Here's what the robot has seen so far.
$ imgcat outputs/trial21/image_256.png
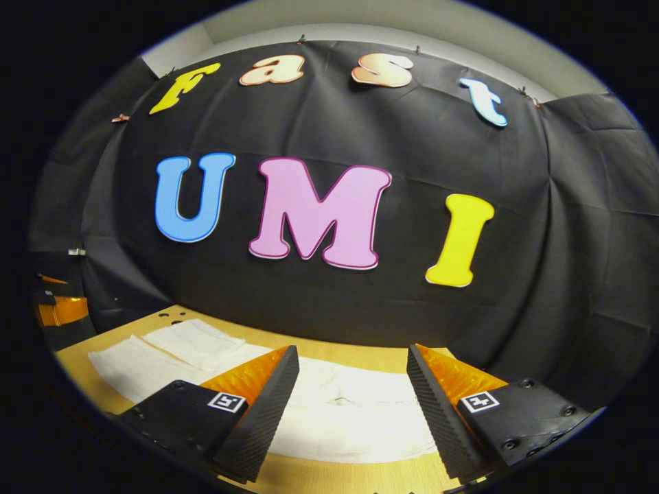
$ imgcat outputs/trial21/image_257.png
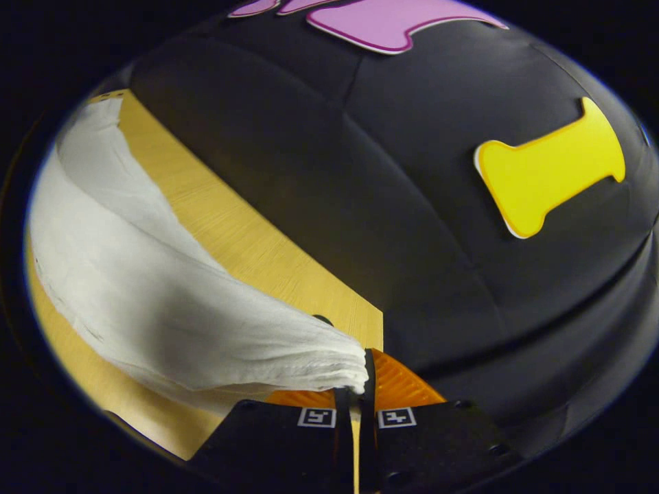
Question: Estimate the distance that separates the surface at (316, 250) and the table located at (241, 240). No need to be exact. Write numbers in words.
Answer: thirteen centimetres

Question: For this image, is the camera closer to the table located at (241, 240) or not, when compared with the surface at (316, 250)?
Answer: yes

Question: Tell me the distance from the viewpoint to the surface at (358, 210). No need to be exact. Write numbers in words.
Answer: twenty-nine centimetres

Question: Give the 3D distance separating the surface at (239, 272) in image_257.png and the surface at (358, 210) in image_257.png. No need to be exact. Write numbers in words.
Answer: eighteen centimetres

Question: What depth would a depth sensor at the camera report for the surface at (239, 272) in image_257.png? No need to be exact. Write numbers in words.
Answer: twenty-seven centimetres

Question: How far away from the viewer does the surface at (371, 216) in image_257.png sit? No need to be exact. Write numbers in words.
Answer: twenty-nine centimetres

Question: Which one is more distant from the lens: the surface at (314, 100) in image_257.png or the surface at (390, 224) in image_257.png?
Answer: the surface at (390, 224) in image_257.png

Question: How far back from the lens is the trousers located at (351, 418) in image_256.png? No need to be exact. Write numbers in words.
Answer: thirty-one centimetres

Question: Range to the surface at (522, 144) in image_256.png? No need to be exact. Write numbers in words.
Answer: forty-seven centimetres

